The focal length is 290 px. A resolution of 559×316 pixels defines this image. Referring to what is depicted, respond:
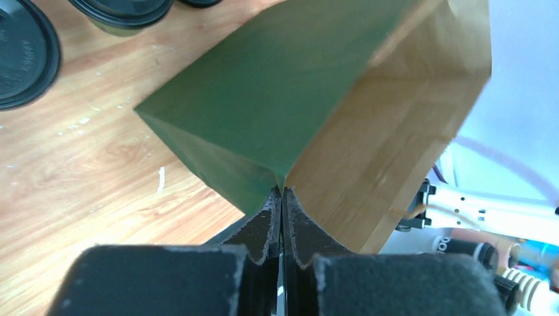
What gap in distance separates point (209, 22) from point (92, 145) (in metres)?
0.21

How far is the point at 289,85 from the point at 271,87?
0.02 m

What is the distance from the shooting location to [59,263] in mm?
321

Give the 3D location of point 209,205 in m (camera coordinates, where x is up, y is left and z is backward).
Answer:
(-0.063, 0.106, -0.402)

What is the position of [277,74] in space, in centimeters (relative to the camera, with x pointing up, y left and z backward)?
(6.2, 0.5, -20.6)

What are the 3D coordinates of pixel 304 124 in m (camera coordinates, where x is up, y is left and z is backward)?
(0.019, -0.010, -0.148)

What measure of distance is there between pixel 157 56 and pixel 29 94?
162 millimetres

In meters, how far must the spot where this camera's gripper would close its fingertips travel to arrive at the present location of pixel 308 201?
0.11

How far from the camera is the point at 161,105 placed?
0.29 meters

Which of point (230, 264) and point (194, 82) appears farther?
point (194, 82)

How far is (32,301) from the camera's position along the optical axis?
0.31 metres

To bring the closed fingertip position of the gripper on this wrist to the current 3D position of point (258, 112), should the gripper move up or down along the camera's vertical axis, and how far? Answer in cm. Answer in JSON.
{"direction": "up", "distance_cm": 4.8}

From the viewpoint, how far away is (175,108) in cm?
26.4

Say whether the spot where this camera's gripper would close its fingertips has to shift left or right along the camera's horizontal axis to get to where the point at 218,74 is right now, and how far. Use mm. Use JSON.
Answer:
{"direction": "left", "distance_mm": 63}

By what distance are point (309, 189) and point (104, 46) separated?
0.905 ft

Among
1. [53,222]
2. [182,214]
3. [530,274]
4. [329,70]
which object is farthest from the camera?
[530,274]

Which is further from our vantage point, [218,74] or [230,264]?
[218,74]

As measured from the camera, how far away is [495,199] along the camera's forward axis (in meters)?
0.38

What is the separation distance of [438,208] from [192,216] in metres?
0.34

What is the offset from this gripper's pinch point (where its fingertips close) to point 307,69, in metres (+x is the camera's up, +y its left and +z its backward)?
(0.078, -0.017, -0.040)

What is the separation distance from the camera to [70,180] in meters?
0.32

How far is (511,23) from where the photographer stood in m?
0.49

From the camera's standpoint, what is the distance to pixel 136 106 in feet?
1.10

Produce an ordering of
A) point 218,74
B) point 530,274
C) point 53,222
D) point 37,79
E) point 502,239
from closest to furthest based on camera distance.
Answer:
point 37,79, point 218,74, point 53,222, point 502,239, point 530,274

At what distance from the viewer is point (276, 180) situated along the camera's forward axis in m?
0.14

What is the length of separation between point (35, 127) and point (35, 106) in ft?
0.07

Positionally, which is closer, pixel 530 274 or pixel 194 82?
pixel 194 82
